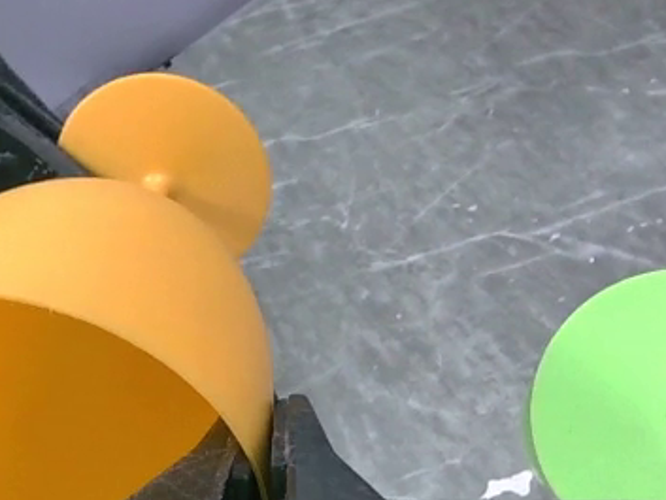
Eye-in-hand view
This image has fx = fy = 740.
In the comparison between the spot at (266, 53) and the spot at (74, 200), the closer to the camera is the spot at (74, 200).
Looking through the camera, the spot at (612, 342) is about 19.2 centimeters away.
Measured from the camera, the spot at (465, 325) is 56.0 centimeters away.
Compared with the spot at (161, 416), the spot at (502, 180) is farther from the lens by 42.7 centimeters.
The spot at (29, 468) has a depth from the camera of 15.3 centimeters.
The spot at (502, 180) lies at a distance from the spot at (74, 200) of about 49.4 centimeters.
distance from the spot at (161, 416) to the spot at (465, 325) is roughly 42.1 centimeters
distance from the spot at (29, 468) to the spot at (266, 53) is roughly 60.4 centimeters
